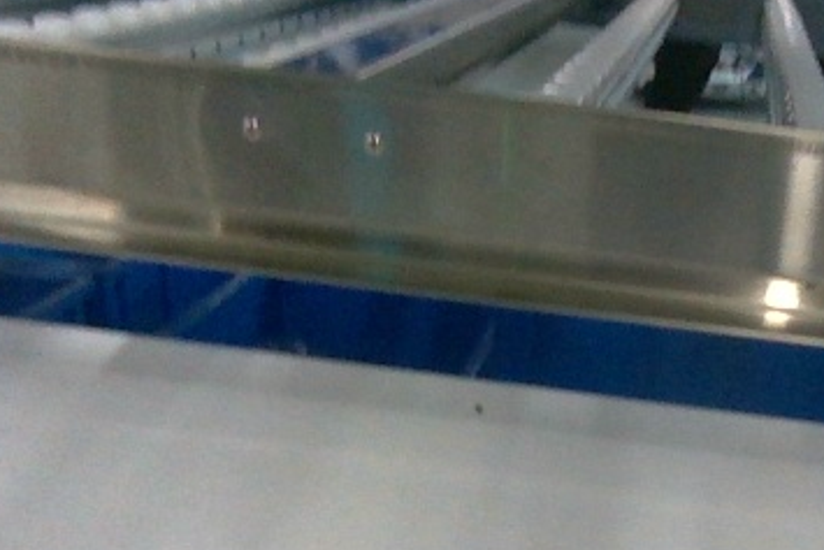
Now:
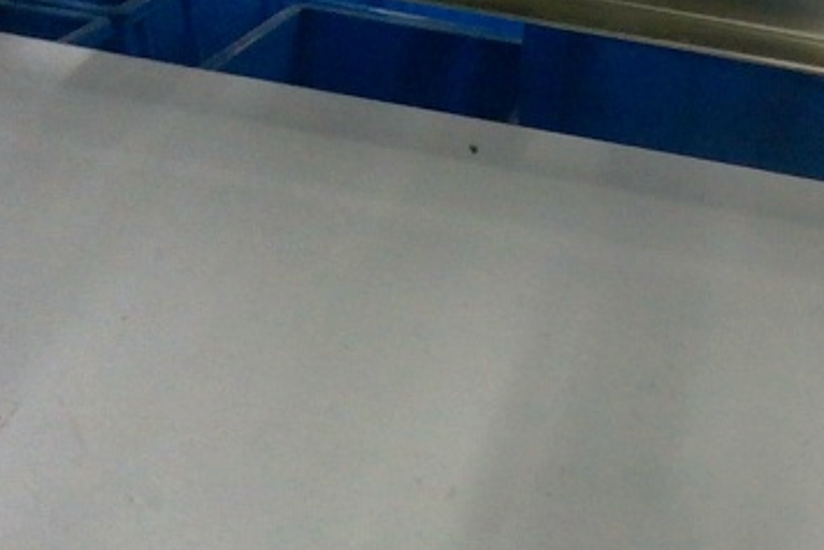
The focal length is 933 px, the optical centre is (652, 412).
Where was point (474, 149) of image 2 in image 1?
[479, 409]
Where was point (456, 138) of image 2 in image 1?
[462, 399]
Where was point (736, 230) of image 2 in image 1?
[716, 470]
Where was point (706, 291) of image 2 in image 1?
[696, 527]
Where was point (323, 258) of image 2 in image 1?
[352, 519]
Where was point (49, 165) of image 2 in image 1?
[95, 446]
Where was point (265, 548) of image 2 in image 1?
out of view
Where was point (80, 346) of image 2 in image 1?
out of view
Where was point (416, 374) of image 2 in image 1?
out of view
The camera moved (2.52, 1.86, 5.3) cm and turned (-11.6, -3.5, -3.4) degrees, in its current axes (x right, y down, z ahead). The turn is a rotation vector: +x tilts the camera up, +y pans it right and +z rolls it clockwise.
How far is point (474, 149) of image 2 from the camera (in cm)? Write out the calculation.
In image 1: (479, 409)
Lens distortion: small
Corrected for the turn = (479, 409) rotated by (11.6, 3.5, 3.4) degrees = (540, 210)
Disparity in x = 540 − 474 = 66 px
Pixels from centre = 540 − 652 = -112 px
Depth = (focal length × move right − pixels from centre × move ahead) / disparity = (933 × 2.52 − (-112) × 5.3) / 66 = (2351.16 − (-593.6)) / 66 = 2944.76 / 66 = 44.6 cm
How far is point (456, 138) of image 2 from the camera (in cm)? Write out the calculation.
In image 1: (462, 399)
Lens distortion: small
Corrected for the turn = (462, 399) rotated by (11.6, 3.5, 3.4) degrees = (524, 198)
Disparity in x = 524 − 456 = 68 px
Pixels from centre = 524 − 652 = -128 px
Depth = (focal length × move right − pixels from centre × move ahead) / disparity = (933 × 2.52 − (-128) × 5.3) / 68 = (2351.16 − (-678.4)) / 68 = 3029.56 / 68 = 44.6 cm
